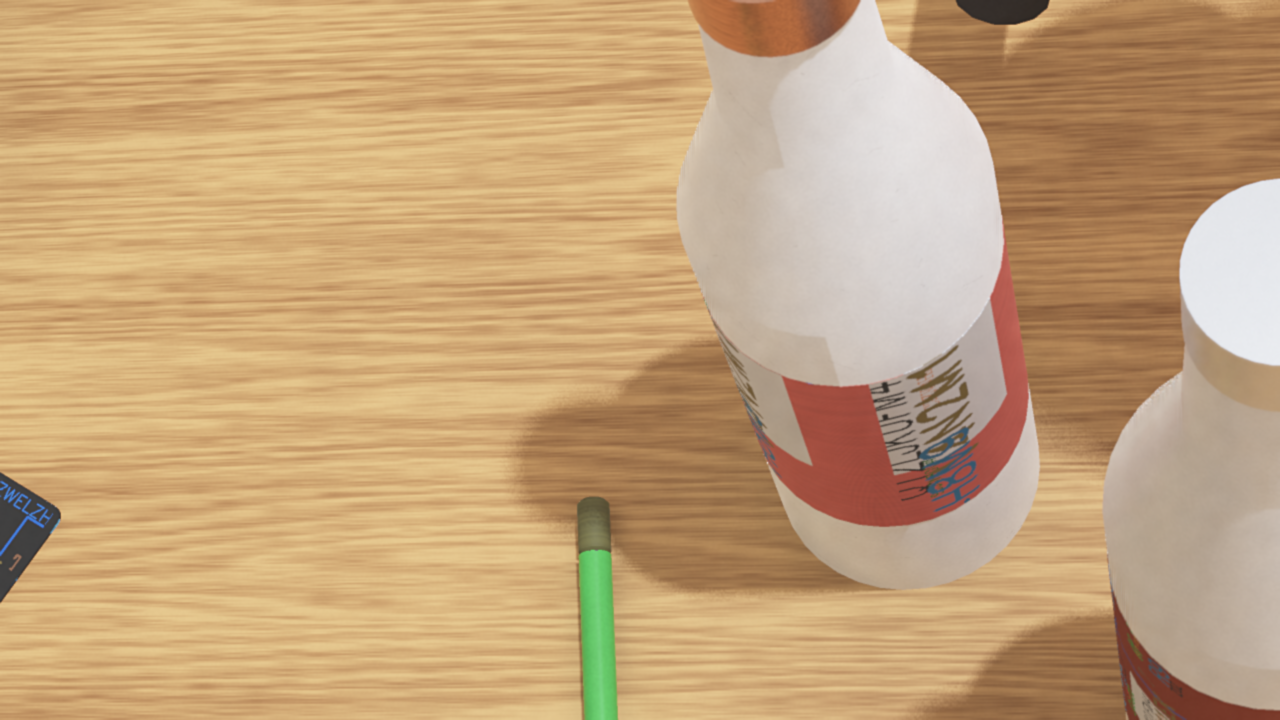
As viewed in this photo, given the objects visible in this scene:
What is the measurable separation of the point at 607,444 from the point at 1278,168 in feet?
0.558

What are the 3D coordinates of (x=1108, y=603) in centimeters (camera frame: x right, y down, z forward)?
(10.4, 5.4, 64.8)

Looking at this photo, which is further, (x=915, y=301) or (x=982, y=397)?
(x=982, y=397)

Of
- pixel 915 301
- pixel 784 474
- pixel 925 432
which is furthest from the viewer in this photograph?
pixel 784 474

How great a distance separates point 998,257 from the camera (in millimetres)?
555

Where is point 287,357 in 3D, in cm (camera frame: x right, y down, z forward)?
(-8.6, -0.1, 71.1)

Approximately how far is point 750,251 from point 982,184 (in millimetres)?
46

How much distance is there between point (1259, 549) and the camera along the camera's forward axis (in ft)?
1.549

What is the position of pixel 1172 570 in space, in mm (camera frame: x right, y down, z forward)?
(89, 35, 489)

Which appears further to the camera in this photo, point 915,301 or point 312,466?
point 312,466

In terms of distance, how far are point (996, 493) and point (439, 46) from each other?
0.201 m

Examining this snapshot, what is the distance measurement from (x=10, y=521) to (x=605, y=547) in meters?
0.149

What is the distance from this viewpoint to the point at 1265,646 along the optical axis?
48.9 centimetres

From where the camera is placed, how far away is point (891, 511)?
614 mm

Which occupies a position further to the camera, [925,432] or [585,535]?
[585,535]

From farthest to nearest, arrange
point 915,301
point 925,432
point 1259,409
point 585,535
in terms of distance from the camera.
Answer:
point 585,535
point 925,432
point 915,301
point 1259,409

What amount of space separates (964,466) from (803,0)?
170 millimetres

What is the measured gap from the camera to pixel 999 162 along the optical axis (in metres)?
0.697

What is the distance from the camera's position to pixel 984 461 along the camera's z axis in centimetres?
61.0

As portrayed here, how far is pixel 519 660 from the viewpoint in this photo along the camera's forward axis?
668 millimetres

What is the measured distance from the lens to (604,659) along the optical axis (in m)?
0.656

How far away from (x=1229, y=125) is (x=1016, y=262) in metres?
0.061

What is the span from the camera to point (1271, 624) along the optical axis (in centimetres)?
48.5
